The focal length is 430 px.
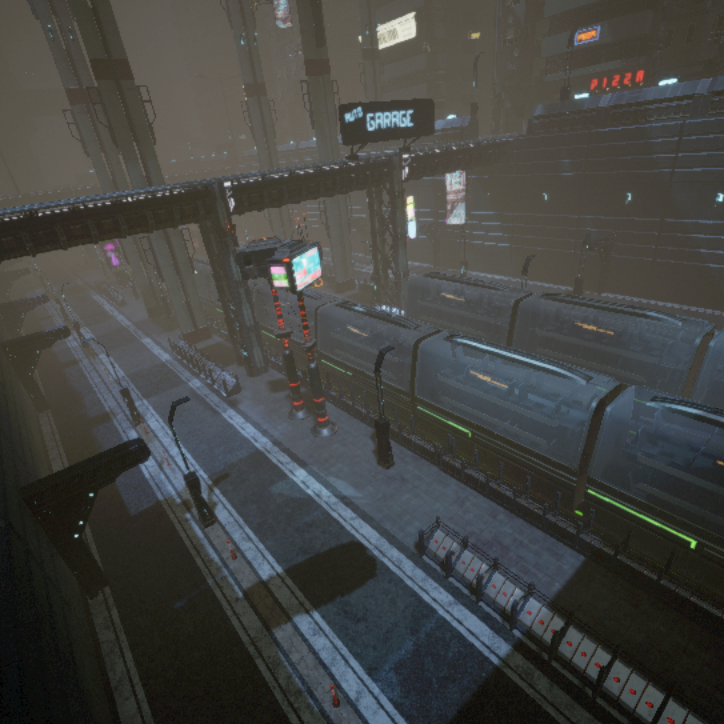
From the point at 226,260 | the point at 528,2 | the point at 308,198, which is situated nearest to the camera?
the point at 226,260

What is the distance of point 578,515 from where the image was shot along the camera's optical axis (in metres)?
16.8

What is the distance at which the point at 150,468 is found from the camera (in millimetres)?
21084

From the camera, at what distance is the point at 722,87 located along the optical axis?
27.1m

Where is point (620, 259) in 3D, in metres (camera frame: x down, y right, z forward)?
(-7.97, 20.31, 34.07)

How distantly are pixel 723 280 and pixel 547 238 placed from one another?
13066mm

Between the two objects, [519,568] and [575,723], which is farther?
[519,568]

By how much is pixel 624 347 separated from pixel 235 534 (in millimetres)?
19484

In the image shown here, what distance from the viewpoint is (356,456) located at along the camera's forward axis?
20205 mm

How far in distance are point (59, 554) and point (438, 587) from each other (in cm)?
1244

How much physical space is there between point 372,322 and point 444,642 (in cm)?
1633

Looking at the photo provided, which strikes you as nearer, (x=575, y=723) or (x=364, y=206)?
(x=575, y=723)

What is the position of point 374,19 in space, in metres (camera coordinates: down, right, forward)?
(-37.84, 1.33, 49.42)

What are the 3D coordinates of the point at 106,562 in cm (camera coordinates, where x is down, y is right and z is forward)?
(777, -991, 1608)

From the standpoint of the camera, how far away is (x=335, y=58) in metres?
77.2

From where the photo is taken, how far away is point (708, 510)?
12.8 meters

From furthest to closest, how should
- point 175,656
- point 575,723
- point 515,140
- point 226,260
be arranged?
point 515,140, point 226,260, point 175,656, point 575,723

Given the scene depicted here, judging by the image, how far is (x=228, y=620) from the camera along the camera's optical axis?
1341 cm

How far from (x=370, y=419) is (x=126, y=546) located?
12.1 meters

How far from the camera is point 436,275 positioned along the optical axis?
27.4 meters

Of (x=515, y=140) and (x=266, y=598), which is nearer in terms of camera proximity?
(x=266, y=598)

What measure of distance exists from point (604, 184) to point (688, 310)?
11215 mm

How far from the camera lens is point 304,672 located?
11.7 m
